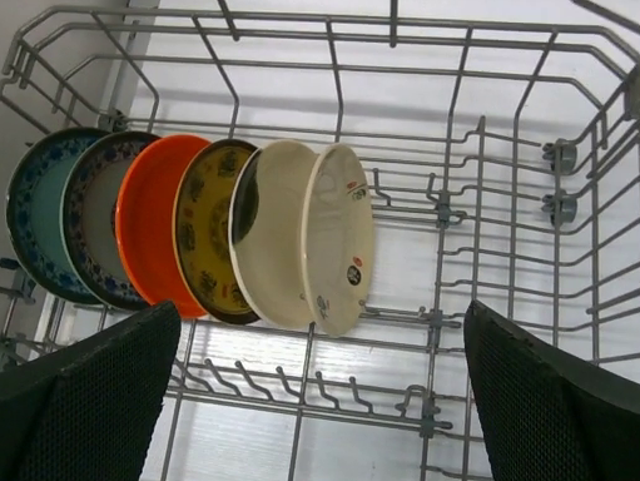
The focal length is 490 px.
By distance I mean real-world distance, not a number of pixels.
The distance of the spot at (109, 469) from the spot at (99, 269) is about 0.317 metres.
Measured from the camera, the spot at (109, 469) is 0.104 metres away.
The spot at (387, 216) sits 0.486 metres from the camera.
